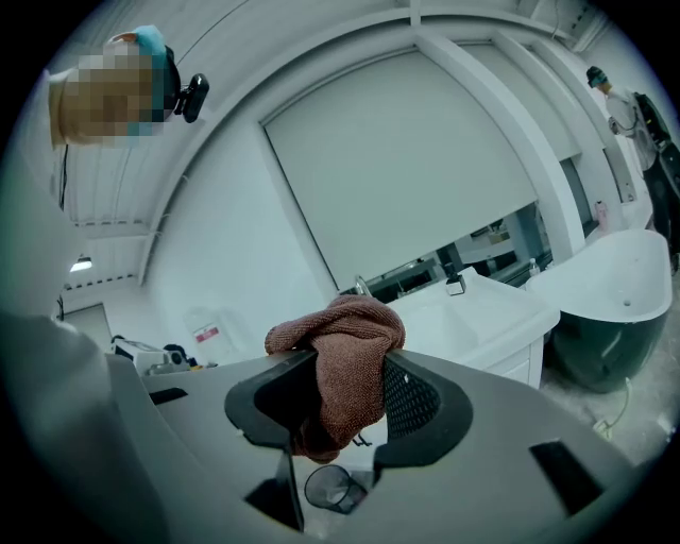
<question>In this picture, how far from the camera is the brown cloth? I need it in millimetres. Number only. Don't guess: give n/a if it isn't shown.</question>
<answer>95</answer>
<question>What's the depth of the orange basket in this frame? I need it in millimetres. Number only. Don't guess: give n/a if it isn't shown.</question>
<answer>n/a</answer>
